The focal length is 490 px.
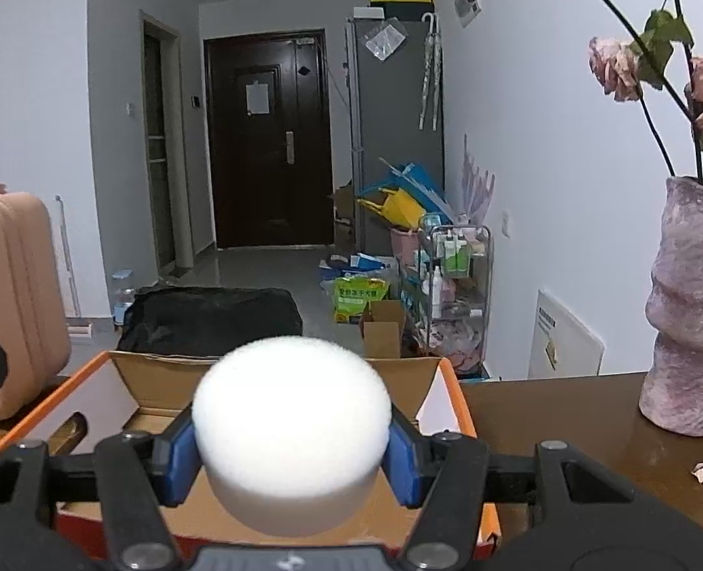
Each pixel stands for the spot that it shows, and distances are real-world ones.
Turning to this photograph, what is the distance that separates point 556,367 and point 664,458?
919mm

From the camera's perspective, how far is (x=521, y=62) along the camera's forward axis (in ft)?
4.61

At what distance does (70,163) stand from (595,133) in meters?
2.57

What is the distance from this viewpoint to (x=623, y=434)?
0.41 m

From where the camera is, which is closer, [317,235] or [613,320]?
[613,320]

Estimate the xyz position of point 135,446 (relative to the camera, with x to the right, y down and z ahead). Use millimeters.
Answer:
(-44, 34, 91)

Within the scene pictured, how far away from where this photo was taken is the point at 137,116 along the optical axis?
2.97m

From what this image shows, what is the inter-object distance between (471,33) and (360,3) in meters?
2.69

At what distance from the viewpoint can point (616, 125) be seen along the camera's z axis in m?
0.89

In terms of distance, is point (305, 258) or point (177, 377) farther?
point (305, 258)

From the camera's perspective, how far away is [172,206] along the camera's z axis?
3.85 metres

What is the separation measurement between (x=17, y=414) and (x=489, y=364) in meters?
1.81

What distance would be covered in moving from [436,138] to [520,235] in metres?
1.43

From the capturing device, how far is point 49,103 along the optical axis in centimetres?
225.3

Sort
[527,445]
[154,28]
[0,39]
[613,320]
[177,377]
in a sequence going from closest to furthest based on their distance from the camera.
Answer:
1. [527,445]
2. [177,377]
3. [613,320]
4. [0,39]
5. [154,28]

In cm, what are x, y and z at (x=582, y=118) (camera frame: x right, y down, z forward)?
(57.6, -40.5, 105.0)

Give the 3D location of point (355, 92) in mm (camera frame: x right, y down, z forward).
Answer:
(44, -1147, 2748)

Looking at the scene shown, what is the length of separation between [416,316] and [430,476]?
215.6 cm

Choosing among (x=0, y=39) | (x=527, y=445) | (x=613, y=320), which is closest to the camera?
(x=527, y=445)

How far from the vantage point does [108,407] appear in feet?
1.34

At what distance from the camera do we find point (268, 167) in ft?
15.15

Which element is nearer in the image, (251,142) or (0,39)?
(0,39)

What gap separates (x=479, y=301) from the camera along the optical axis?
6.526 feet
